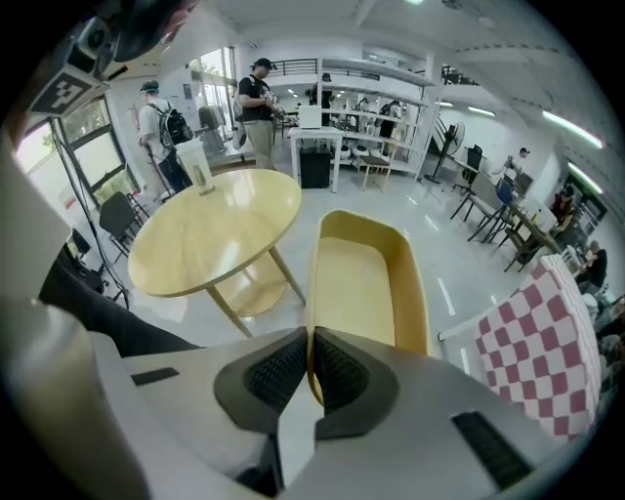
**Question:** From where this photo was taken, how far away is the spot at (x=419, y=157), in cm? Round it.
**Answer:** 232

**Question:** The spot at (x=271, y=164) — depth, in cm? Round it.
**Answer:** 194

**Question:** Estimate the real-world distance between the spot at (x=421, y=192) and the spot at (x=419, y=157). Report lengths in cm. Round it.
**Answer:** 105

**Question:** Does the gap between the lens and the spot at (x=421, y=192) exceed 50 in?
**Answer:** Yes.

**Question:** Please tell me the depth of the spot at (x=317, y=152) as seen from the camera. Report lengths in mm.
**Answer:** 1630

